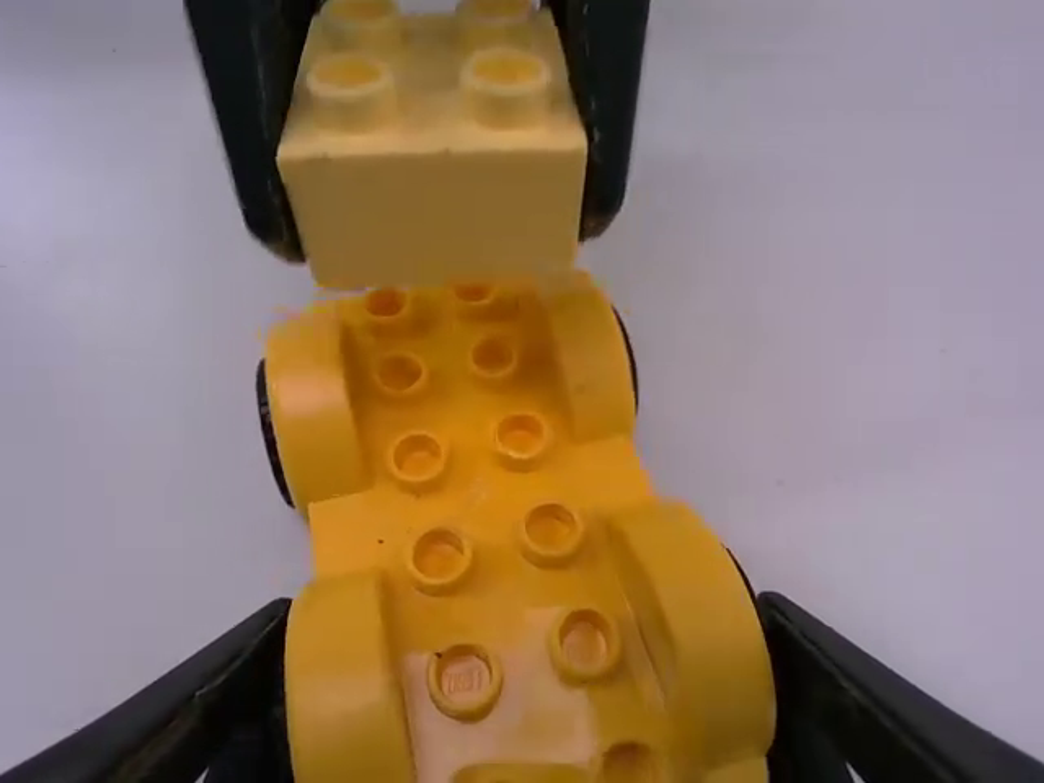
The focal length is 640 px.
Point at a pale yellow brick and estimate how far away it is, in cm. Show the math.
Location: (449, 214)
Edge pixels: (279, 145), (586, 145)
Size in pixels = 586 - 279 = 307 px
True size: about 3.2 cm
Depth = focal length * true size / size in pixels = 640 * 3.2 / 307 = 6.7 cm
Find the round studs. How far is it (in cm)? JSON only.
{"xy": [442, 560], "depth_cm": 8.6}
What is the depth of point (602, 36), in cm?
6.7
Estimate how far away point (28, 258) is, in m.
0.154
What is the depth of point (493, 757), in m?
0.071
